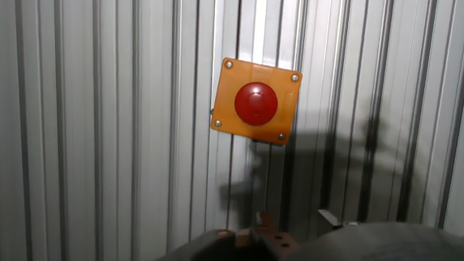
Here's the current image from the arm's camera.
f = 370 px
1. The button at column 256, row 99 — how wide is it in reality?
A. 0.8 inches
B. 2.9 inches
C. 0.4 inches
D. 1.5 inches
D
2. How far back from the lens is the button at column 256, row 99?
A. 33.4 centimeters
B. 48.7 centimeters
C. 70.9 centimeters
A
